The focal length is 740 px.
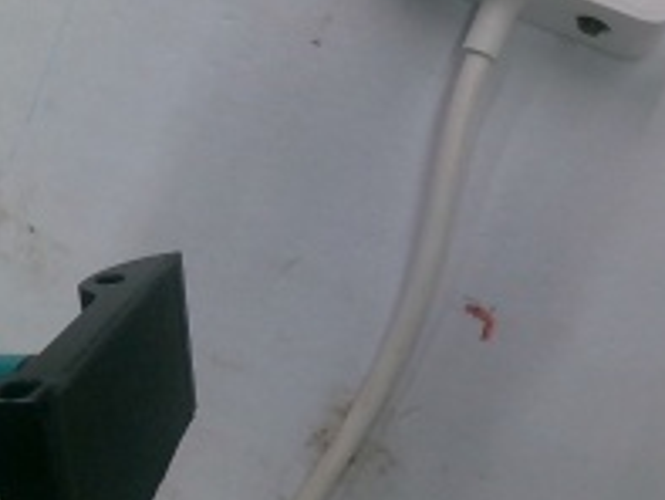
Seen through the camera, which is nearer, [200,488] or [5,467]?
[5,467]

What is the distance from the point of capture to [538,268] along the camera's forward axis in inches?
8.08

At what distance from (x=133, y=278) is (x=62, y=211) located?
146 mm

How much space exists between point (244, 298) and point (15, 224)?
0.08 meters

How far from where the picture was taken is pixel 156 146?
0.749 feet

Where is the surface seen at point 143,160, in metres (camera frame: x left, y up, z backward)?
(0.057, 0.027, -0.229)

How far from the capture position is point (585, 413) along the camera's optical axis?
20.2 cm

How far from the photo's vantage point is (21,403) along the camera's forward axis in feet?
0.23

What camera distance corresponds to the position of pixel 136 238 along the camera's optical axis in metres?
0.23

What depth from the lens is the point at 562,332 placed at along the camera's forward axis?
20.4 centimetres

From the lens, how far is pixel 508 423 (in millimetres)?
206

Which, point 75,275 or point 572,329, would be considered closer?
point 572,329

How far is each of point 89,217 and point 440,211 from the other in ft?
0.35

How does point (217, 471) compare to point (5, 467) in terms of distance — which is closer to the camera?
point (5, 467)

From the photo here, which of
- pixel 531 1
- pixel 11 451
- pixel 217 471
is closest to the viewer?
pixel 11 451

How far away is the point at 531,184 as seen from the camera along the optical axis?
0.676 ft

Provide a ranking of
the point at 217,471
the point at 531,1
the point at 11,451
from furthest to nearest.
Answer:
the point at 217,471 → the point at 531,1 → the point at 11,451

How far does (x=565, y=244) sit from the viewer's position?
204mm

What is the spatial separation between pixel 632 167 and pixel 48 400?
0.17 metres

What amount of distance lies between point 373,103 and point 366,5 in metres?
0.03

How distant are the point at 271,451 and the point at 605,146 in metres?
0.13

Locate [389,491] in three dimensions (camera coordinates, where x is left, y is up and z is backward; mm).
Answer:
(-17, -71, -212)

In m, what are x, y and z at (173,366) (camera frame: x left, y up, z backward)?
(0.023, -0.017, -0.109)
